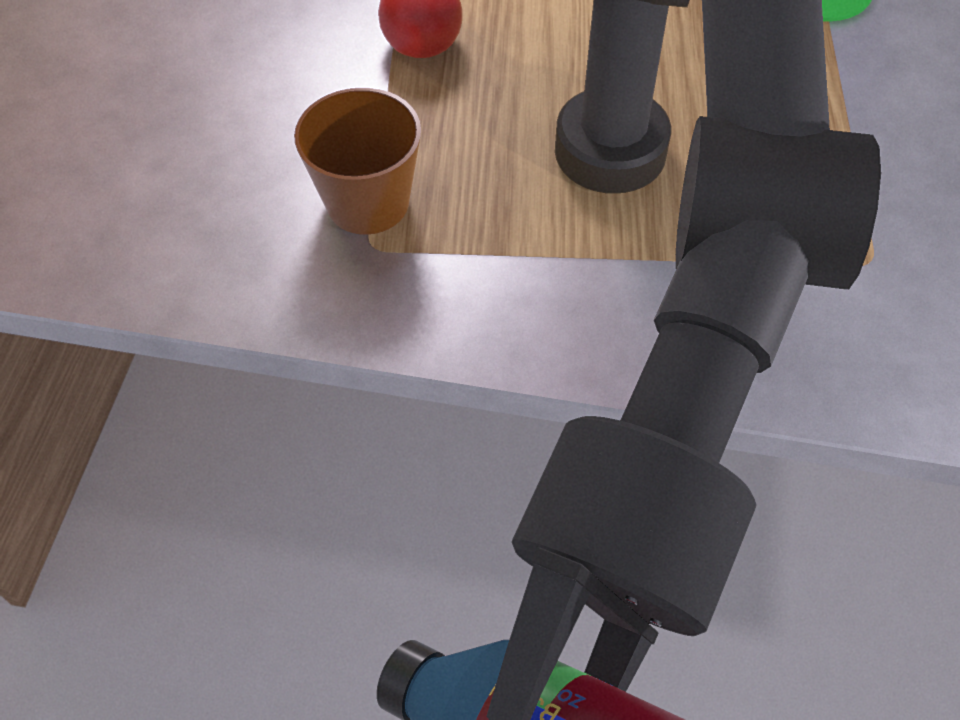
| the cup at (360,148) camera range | 805 millimetres |
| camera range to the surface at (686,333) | 422 millimetres |
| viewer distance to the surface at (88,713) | 1329 millimetres |
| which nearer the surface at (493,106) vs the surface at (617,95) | the surface at (617,95) |
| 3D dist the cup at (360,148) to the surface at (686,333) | 447 millimetres |
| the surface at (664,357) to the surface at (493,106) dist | 492 millimetres |
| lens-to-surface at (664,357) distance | 423 millimetres |
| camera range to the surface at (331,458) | 1519 millimetres |
